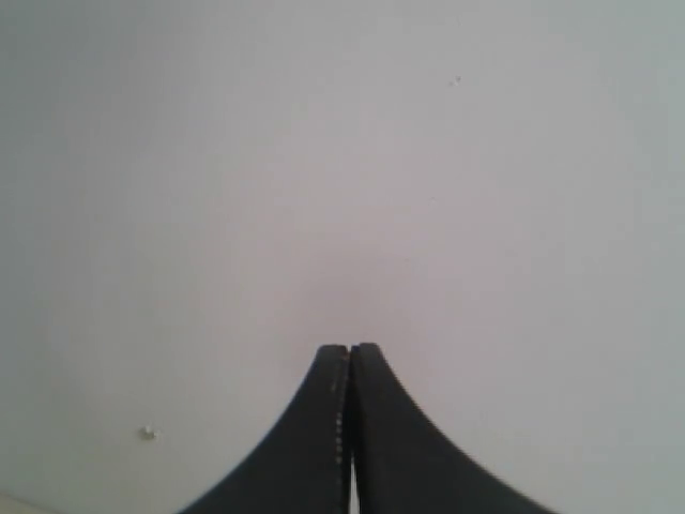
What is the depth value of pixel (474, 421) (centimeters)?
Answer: 48.7cm
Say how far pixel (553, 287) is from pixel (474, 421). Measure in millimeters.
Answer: 142mm
